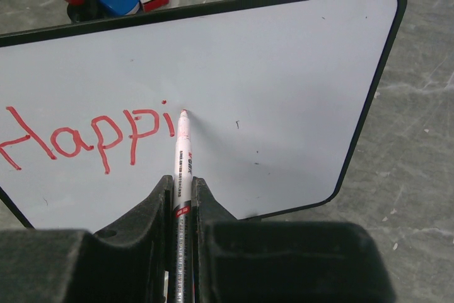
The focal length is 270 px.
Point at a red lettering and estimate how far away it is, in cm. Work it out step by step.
Pixel: (103, 118)
Opposite edges: (97, 146), (122, 140)
Size in pixels = sqrt((122 - 97)**2 + (146 - 140)**2) = 26 px
Physical size ~ 1.9 cm
Distance from the camera = focal length * physical size / size in pixels = 270 * 1.9 / 26 = 19.7 cm
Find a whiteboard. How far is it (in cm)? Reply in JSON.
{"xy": [268, 69], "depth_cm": 18.4}
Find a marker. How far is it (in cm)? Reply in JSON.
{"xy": [182, 249], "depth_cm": 10.6}
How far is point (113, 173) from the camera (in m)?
0.219
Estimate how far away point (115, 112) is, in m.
0.186
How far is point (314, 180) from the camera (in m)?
0.264
